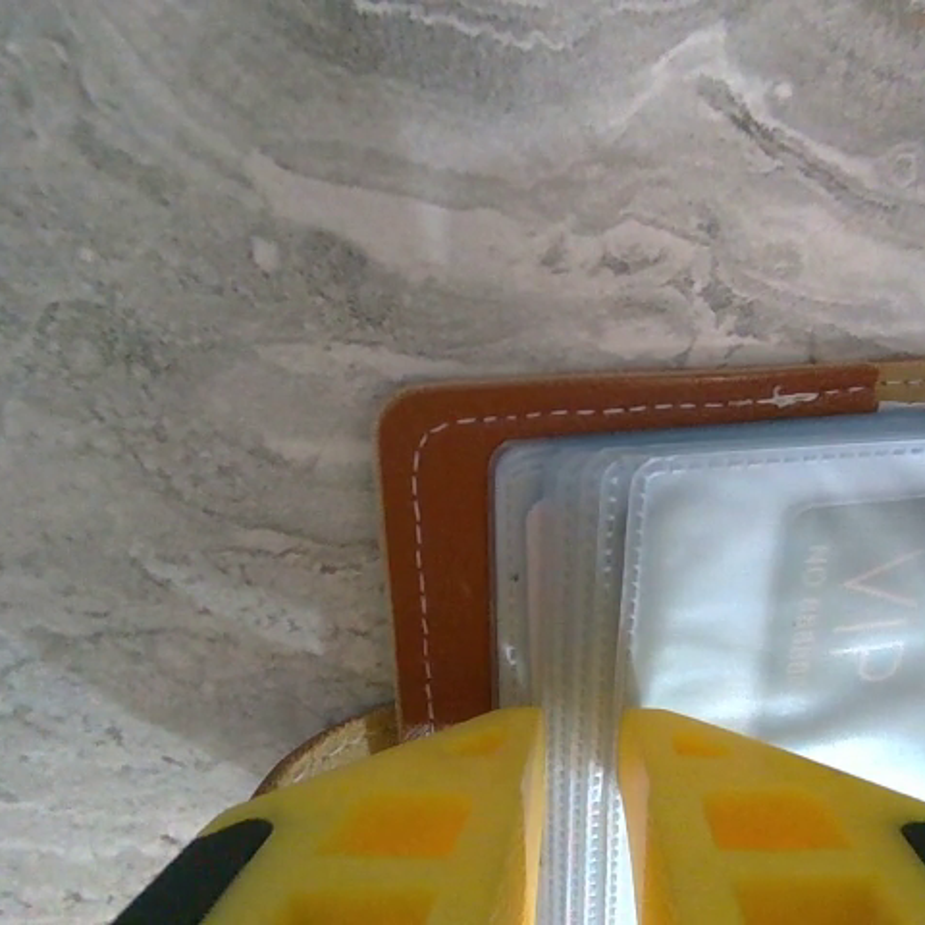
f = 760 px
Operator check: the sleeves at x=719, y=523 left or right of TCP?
Right
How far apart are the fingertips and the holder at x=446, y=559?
Approx. 3.0 cm
